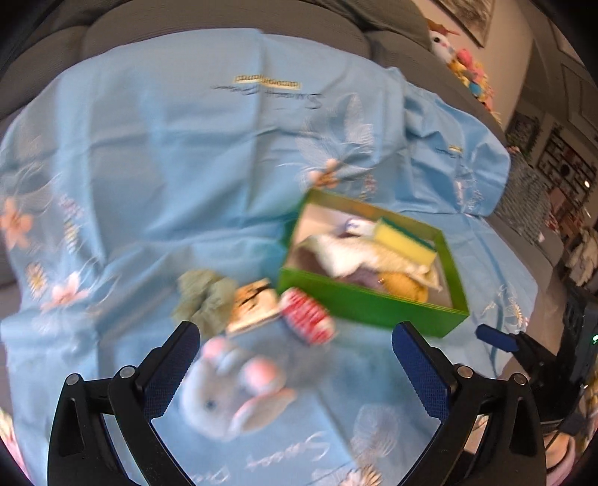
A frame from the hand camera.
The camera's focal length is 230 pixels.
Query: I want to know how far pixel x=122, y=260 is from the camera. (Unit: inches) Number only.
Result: 10.9
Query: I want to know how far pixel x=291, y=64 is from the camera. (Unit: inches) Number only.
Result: 10.9
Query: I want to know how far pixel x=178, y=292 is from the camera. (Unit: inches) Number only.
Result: 11.3
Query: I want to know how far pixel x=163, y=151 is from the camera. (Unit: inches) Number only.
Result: 10.4
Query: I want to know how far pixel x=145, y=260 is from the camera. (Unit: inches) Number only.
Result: 11.8
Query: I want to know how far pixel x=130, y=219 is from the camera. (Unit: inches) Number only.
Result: 11.3
